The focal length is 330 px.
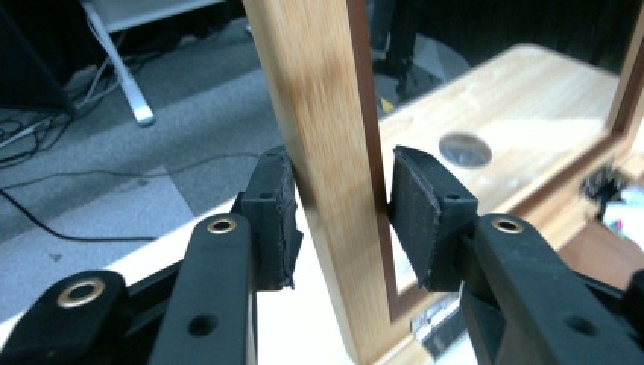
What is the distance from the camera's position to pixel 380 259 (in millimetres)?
108

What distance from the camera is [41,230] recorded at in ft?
3.481

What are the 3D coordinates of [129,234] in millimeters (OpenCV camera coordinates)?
(-614, 166, 1047)

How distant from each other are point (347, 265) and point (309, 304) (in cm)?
13.9

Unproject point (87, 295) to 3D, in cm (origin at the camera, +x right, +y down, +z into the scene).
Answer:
(-4.1, 2.0, 5.8)

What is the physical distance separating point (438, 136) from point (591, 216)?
0.176m

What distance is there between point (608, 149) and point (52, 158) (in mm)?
1639

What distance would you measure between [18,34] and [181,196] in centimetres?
69.7

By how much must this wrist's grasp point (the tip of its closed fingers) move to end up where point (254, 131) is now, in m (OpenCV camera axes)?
(-0.285, -0.208, 1.263)

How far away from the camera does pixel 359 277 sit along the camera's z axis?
10.6cm

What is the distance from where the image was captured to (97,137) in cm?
136.0

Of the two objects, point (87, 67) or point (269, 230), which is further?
point (87, 67)

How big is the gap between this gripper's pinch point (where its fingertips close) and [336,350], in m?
0.149

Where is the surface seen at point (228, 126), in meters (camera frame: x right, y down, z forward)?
(-0.394, -0.236, 1.392)

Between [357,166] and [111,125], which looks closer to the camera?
[357,166]

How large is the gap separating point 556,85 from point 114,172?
1.349 meters

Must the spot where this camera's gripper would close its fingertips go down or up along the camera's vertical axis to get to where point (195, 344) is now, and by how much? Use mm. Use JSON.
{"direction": "down", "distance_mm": 28}

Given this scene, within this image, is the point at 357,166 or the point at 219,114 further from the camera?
the point at 219,114

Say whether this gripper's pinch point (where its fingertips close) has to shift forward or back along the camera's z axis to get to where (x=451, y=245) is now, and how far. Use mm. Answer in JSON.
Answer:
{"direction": "back", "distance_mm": 27}

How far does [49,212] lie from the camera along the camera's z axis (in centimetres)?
111.2

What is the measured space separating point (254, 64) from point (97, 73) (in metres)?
0.741

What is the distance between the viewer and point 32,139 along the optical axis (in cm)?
136.0

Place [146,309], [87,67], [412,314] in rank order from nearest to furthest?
[146,309], [412,314], [87,67]

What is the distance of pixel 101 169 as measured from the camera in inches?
48.78

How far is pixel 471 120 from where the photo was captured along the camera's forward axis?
0.354m

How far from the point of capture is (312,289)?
23.5cm

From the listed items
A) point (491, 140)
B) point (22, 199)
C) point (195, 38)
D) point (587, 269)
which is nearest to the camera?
point (587, 269)
